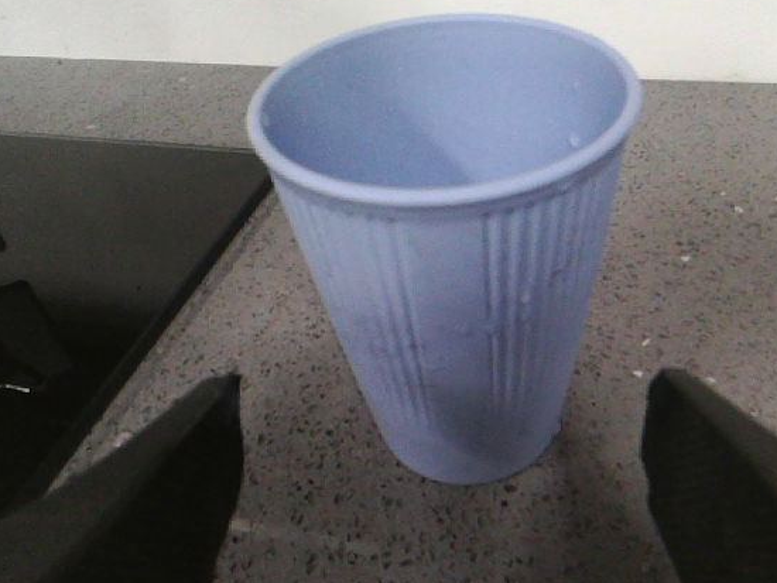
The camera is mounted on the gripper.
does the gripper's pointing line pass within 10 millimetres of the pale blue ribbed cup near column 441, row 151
nope
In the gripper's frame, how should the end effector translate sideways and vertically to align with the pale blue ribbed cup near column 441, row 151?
left: 1 millimetre, up: 26 millimetres
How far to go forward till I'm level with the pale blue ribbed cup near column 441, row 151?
approximately 88 millimetres
